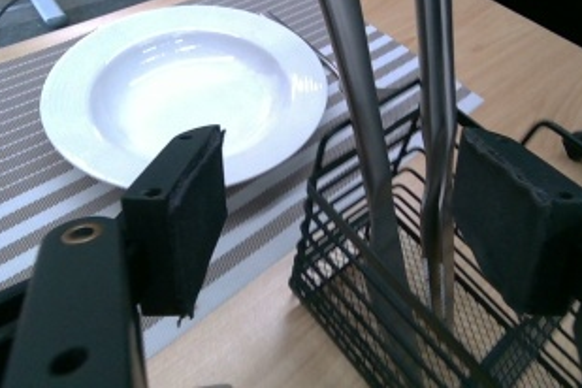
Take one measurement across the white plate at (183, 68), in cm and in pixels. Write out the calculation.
Real span ~ 20.6 cm
Opposite edges: (42, 98), (326, 93)
Span in pixels = sqrt((326 - 42)**2 + (98 - 93)**2) = 284 px
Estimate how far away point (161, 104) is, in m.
0.335
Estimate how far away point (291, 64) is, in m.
0.345
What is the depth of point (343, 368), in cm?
23.0
